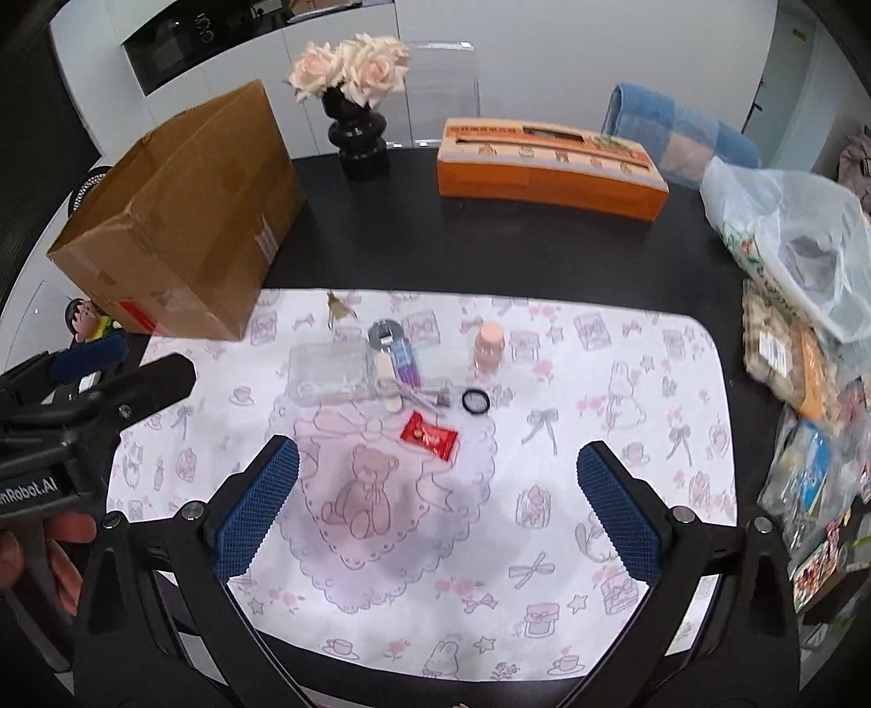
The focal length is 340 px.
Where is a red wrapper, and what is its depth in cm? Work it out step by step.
Location: (429, 434)
Edges: (405, 423), (455, 448)
Span in the image = √((455 − 405)² + (448 − 423)²) = 56 px
Physical span ≈ 5.0 cm
Depth = focal length × physical span / span in the image = 340 × 5.0 / 56 = 30.4 cm
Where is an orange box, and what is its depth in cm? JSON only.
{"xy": [550, 164], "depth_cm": 38.0}
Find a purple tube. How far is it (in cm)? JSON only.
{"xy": [407, 366], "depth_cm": 31.6}
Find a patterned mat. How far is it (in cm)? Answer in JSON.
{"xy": [626, 392], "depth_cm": 30.3}
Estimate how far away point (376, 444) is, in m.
0.300
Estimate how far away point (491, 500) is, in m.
0.269
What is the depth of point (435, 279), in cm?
38.4
